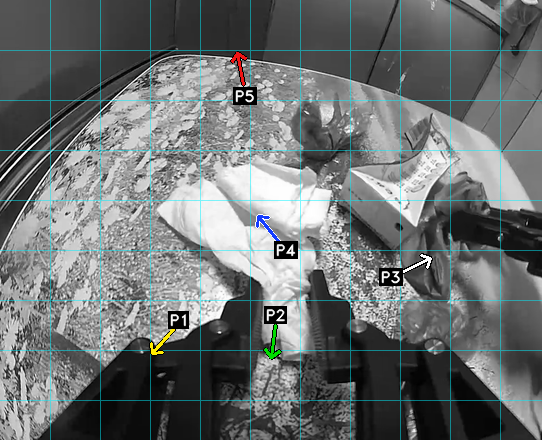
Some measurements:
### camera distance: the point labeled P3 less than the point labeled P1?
nope

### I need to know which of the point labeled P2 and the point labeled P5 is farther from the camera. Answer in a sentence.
That would be the point labeled P5.

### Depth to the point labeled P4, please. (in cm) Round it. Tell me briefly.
Looks like 13 cm.

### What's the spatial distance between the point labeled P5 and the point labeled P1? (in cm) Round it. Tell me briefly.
~89 cm

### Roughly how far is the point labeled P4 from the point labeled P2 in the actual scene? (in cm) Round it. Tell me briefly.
Looks like 7 cm.

